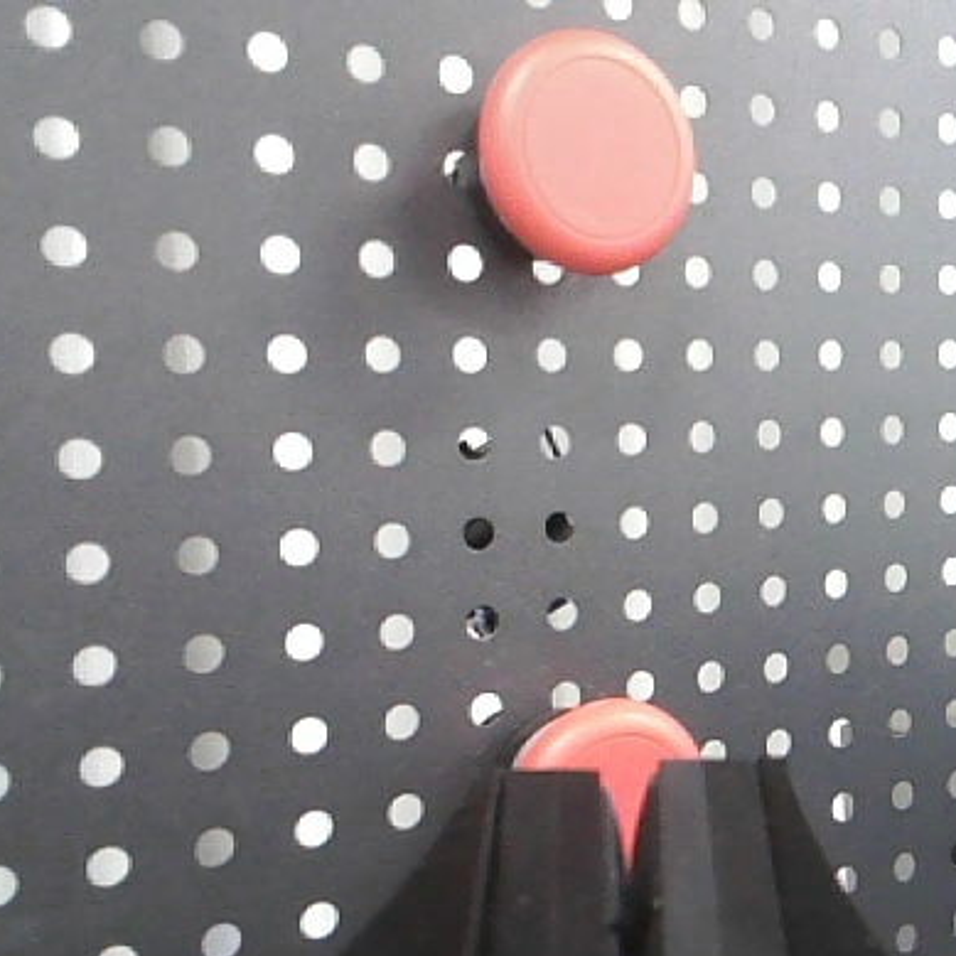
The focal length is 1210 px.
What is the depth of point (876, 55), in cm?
24.4
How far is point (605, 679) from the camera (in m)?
0.224
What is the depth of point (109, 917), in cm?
18.6
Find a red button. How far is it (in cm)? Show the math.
Position in the image: (586, 133)
Edges: (480, 152), (694, 152)
Size in the image = 694 - 480 = 214 px
Physical size ~ 3.4 cm
Depth = focal length * physical size / size in the image = 1210 * 3.4 / 214 = 19.2 cm
